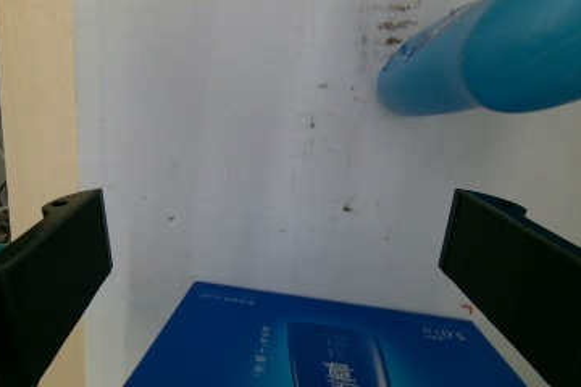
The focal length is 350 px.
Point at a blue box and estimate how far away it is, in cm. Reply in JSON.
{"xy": [247, 337], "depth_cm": 24.7}
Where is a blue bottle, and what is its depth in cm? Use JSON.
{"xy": [496, 60], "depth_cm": 12.1}
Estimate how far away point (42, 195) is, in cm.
35.4
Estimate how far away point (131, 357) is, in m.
0.356
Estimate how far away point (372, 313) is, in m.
0.294
